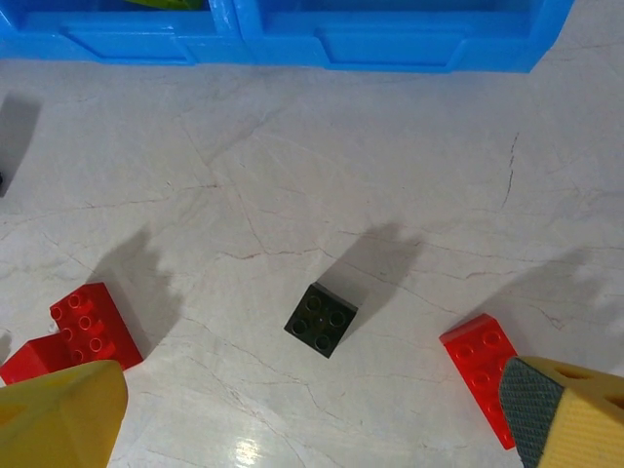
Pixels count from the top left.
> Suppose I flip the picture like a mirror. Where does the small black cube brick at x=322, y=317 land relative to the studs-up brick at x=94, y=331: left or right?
left
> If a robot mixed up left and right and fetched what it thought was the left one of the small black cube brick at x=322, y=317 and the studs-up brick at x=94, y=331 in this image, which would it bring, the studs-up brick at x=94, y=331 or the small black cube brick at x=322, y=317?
the small black cube brick
